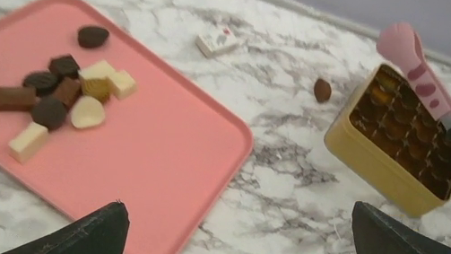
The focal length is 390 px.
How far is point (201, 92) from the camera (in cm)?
48.7
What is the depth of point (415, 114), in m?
0.60
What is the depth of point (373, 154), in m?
0.52
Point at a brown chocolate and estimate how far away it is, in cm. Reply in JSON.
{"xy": [48, 111], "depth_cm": 37.9}
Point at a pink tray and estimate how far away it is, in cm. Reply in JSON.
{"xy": [160, 159], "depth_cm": 42.8}
